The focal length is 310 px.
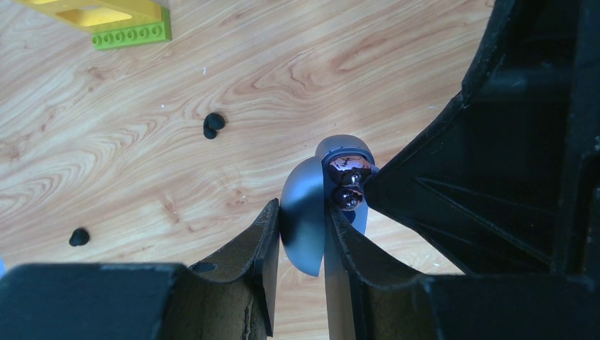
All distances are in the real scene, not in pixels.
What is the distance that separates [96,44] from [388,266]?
392 millimetres

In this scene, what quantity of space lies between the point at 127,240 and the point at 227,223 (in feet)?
0.48

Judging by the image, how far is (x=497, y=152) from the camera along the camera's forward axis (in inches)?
2.97

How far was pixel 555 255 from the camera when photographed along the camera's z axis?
2.48 inches

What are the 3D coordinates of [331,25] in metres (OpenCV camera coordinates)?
(0.023, -0.132, 0.272)

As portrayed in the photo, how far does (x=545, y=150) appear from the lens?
2.62 inches

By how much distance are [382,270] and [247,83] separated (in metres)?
0.27

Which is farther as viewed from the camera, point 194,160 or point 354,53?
point 194,160

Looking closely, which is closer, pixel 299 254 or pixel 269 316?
pixel 269 316

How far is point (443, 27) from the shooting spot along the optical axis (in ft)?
0.81

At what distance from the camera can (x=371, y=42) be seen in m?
0.27

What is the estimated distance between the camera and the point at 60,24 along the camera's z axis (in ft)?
1.17

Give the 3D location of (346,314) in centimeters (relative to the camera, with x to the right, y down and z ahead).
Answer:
(1.0, 3.5, 7.7)

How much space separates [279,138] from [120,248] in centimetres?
25.5

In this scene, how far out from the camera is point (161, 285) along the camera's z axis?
33 mm

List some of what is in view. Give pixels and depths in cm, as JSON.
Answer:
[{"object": "blue-grey charging case", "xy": [305, 212], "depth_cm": 12.4}, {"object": "shiny purple earbud", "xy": [349, 183], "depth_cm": 13.4}]

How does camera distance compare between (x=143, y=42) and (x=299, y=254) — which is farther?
(x=143, y=42)

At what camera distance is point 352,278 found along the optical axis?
0.228 feet
